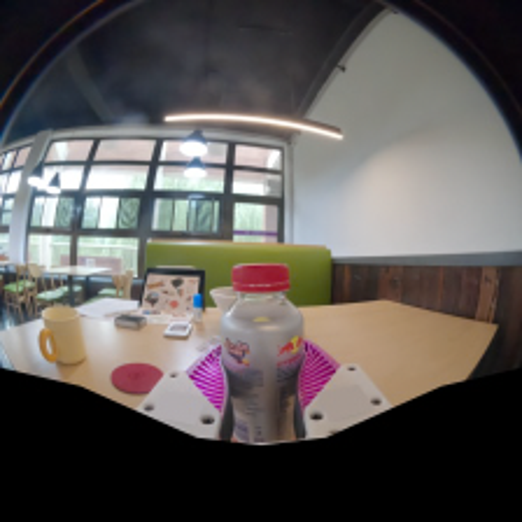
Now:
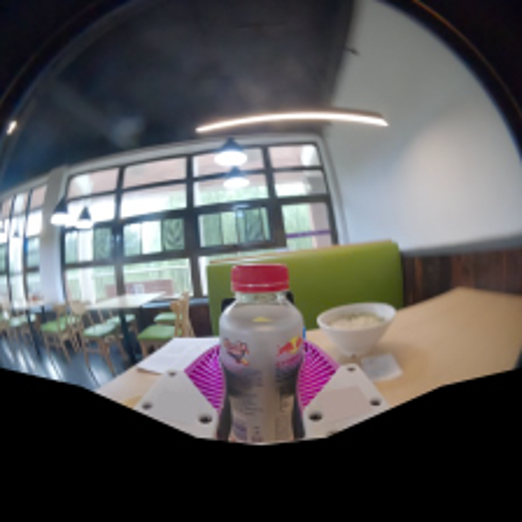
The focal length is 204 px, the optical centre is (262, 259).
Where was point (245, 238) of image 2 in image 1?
[194, 228]
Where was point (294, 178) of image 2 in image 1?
[254, 178]
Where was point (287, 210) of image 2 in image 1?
[241, 208]
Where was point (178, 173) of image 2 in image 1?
[145, 155]
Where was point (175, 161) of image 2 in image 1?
[146, 143]
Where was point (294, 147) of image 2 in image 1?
[262, 150]
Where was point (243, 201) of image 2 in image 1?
[199, 192]
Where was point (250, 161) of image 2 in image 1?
[213, 155]
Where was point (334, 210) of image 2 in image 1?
[284, 214]
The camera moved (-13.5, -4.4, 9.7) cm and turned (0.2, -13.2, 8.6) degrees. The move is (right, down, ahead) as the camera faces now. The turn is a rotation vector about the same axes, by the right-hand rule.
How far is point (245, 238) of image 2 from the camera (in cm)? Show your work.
In image 1: (194, 228)
Lens distortion: small
Corrected for the turn = (194, 228) rotated by (-0.2, 13.2, -8.6) degrees = (240, 237)
Parallax in x = 240 − 245 = -5 px, too small to triangulate
Depth ≈ 291.9 cm
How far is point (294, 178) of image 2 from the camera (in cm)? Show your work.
In image 1: (254, 178)
Lens distortion: too large to triangulate
Depth ≈ 291.6 cm
